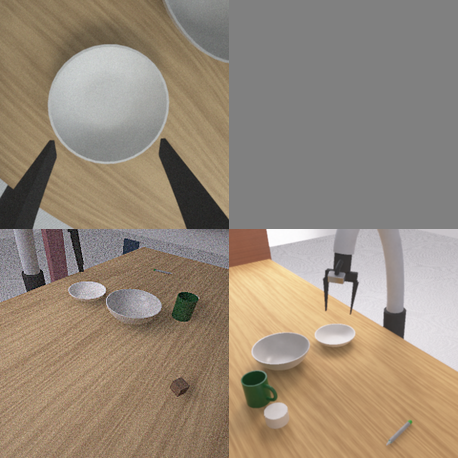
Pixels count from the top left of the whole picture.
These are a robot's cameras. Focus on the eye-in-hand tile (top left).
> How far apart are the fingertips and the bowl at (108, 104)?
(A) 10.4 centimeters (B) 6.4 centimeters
A
